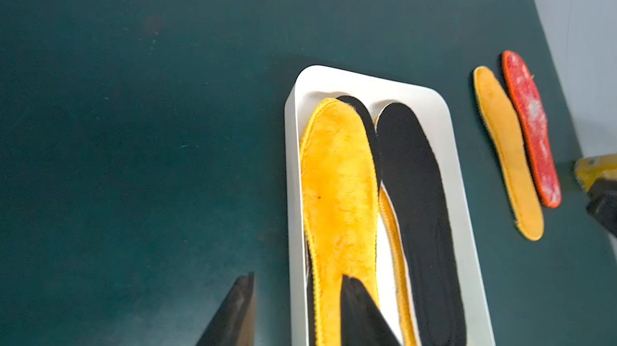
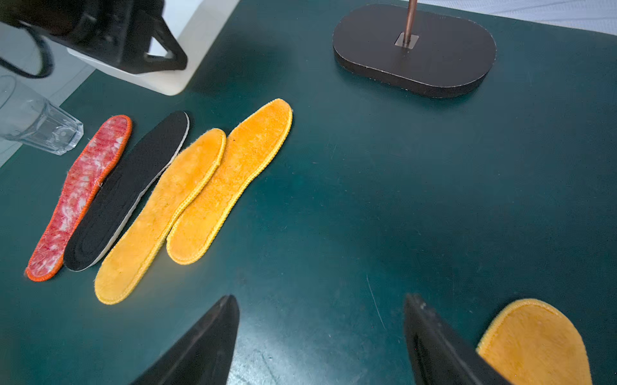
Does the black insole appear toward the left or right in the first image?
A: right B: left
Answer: A
